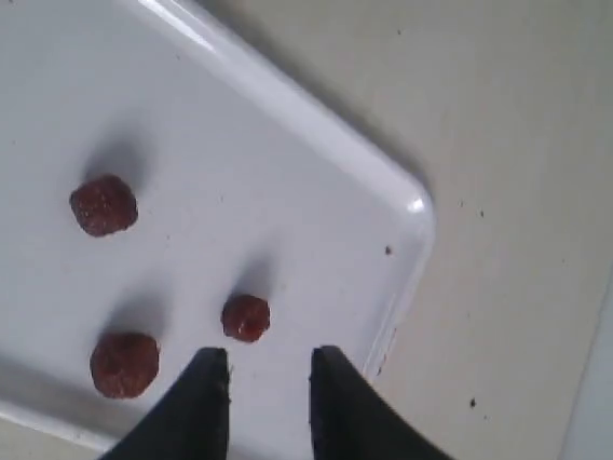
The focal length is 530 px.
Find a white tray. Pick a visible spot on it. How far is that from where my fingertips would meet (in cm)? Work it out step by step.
Where the fingertips would meet: pixel (272, 387), depth ≈ 12.0 cm
White tray: pixel (266, 200), depth ≈ 27.8 cm
Ahead = object depth − fingertip depth = 27.8 − 12.0 = 15.8 cm
Right of the fingertips ≈ -0.1 cm
Down from the fingertips ≈ -5.3 cm
Distance = √(ahead² + right² + down²) = √(15.8² + (-0.1)² + (-5.3)²) = 16.7 cm
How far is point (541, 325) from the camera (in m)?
0.393
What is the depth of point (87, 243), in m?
0.237
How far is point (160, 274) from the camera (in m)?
0.252
